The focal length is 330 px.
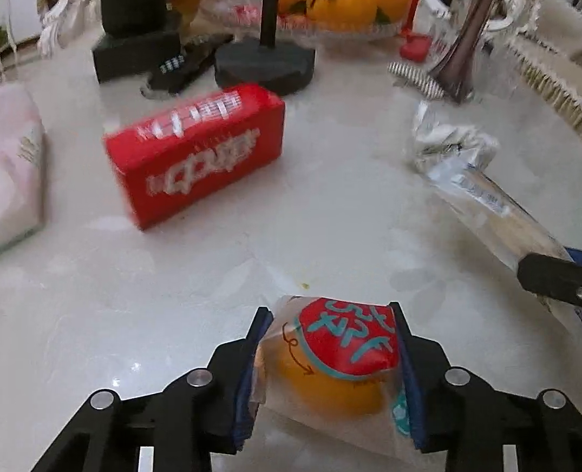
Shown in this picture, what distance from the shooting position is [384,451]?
0.106 meters

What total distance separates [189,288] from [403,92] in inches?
11.05

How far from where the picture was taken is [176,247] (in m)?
0.170

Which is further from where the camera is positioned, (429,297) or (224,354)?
(429,297)

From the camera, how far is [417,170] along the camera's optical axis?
22.3 cm

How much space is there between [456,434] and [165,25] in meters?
0.404

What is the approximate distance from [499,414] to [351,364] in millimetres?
43

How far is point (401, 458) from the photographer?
10.7 cm

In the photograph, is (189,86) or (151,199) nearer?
(151,199)

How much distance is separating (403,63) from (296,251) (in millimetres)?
325

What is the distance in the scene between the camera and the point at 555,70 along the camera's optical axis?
66.1 centimetres

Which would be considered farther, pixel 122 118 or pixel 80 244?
pixel 122 118

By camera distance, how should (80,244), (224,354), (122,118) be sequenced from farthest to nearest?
(122,118) > (80,244) > (224,354)

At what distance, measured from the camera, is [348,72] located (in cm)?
32.4

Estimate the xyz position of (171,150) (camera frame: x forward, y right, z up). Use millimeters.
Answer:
(151, -59, 41)

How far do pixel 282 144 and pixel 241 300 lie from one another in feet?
0.405

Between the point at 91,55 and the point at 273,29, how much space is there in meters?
0.271

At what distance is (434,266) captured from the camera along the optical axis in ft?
0.560

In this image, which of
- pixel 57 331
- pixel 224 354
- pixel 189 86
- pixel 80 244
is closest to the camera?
pixel 224 354

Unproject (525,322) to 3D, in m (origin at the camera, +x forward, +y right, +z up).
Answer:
(0.148, 0.129, -0.049)

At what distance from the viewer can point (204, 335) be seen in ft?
0.462

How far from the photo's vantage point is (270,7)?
271 mm

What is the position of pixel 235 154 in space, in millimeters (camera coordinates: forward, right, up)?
(184, -32, 46)
